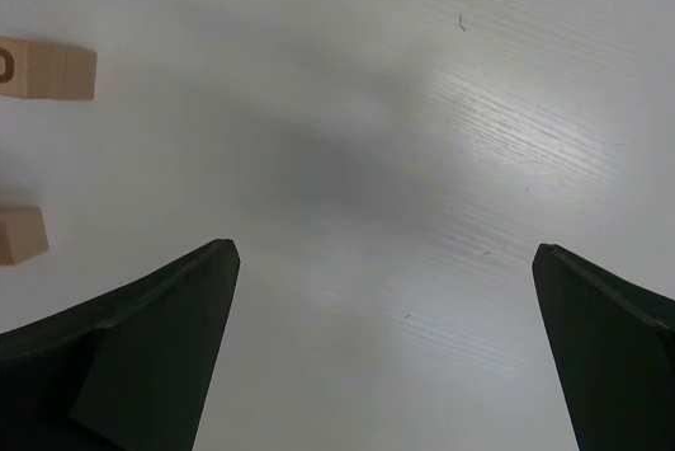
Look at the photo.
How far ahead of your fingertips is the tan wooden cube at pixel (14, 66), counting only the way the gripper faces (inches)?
5.1 inches.
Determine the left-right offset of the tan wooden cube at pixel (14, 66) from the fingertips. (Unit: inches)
Left by 7.4 inches.
